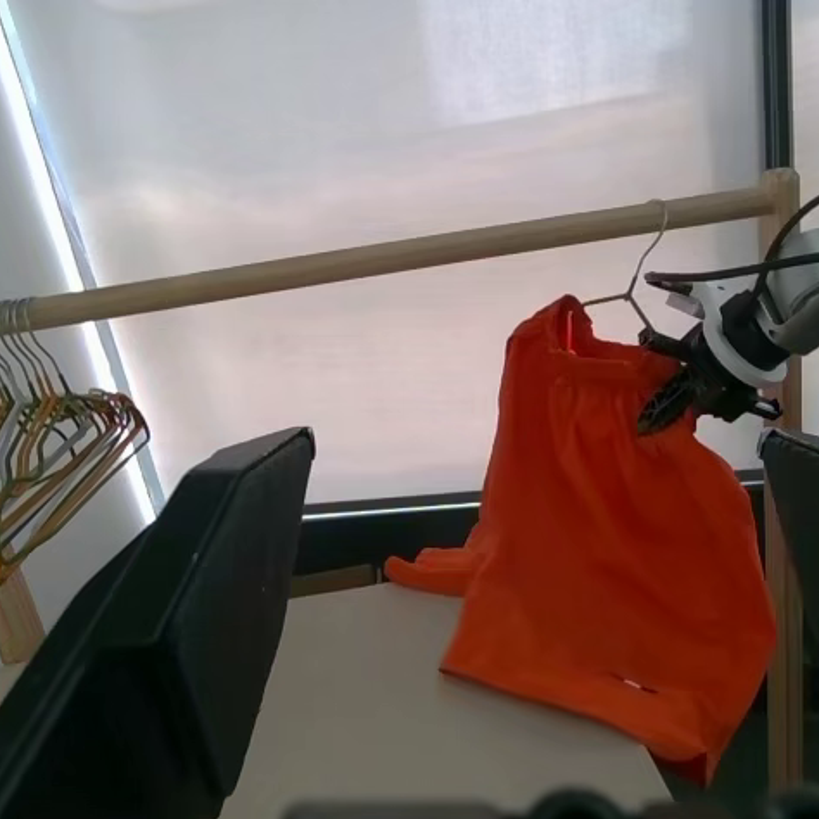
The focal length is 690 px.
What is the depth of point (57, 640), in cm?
6.2
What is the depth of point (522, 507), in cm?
59.5
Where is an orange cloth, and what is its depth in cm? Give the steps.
Location: (607, 577)
Edges: (487, 473), (772, 629)
Size in pixels = sqrt((772 - 487)^2 + (629 - 473)^2) = 325 px
Actual size: about 26.2 cm
Depth = focal length * actual size / size in pixels = 690 * 26.2 / 325 = 55.6 cm
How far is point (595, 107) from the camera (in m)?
1.12
